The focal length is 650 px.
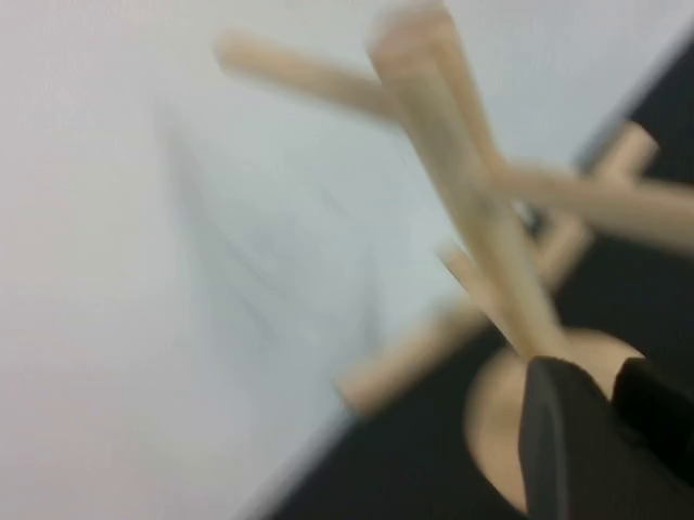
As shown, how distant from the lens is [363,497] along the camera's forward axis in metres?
0.424

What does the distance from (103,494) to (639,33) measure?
471mm

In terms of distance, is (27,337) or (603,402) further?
(27,337)

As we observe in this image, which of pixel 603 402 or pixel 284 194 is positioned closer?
pixel 603 402

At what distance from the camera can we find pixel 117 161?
315mm

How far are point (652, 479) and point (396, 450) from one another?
0.366 metres

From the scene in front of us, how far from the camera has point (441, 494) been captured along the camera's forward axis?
1.309ft

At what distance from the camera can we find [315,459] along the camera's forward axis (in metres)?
0.452

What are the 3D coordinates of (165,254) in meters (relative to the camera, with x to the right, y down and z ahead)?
(-0.089, -0.008, 0.337)

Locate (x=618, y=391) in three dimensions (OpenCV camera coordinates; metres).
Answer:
(0.044, 0.019, 0.105)

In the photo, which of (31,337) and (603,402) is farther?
(31,337)

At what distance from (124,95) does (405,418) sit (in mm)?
262

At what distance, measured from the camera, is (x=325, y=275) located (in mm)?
402

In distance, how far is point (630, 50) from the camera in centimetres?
47.1

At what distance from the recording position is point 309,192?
1.196 feet

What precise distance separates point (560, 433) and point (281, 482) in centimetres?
38.9

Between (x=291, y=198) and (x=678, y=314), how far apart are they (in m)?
0.236

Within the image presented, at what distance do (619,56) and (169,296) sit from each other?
352mm

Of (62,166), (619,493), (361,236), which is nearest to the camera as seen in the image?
(619,493)

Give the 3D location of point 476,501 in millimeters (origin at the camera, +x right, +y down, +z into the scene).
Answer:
(80, 136, 387)

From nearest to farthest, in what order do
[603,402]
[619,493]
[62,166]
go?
[619,493] < [603,402] < [62,166]

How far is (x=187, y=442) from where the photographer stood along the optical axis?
40.8cm

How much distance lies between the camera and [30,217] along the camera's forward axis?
31.1 centimetres
